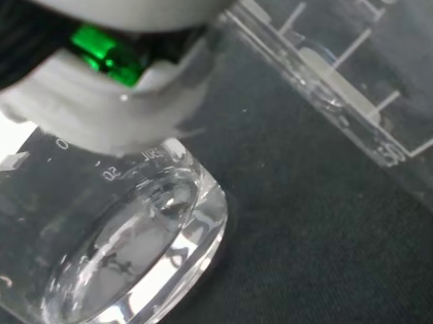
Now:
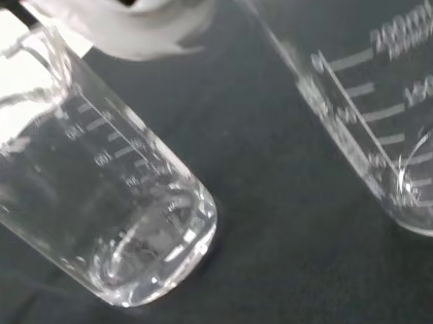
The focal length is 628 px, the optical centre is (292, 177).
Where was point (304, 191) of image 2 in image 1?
[354, 171]
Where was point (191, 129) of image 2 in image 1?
[202, 117]
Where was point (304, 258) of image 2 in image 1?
[358, 268]
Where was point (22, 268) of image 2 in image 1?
out of view
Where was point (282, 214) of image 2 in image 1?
[322, 205]
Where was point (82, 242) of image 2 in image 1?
[14, 250]
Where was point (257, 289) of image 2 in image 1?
[281, 321]
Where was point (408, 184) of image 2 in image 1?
moved
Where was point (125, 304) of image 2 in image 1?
out of view
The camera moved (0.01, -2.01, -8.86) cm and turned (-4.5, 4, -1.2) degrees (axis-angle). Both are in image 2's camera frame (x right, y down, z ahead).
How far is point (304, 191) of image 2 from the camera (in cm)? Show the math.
In image 1: (354, 171)
Lens distortion: small
Corrected for the turn = (354, 171) rotated by (4.5, -4, 1.2) degrees = (311, 122)
Shift in y = 122 - 191 = -69 px
Pixels from centre = 122 - 177 = -55 px
Depth = (focal length × move down - pixels from centre × move ahead) / shift = (628 × (-2.01) - (-55) × (-8.86)) / (-69) = (-1262.28 - 487.3) / (-69) = -1749.58 / (-69) = 25.4 cm
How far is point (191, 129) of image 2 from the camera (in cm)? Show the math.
In image 1: (202, 117)
Lens distortion: small
Corrected for the turn = (202, 117) rotated by (4.5, -4, 1.2) degrees = (157, 63)
Shift in y = 63 - 129 = -66 px
Pixels from centre = 63 - 177 = -114 px
Depth = (focal length × move down - pixels from centre × move ahead) / shift = (628 × (-2.01) - (-114) × (-8.86)) / (-66) = (-1262.28 - 1010.04) / (-66) = -2272.32 / (-66) = 34.4 cm
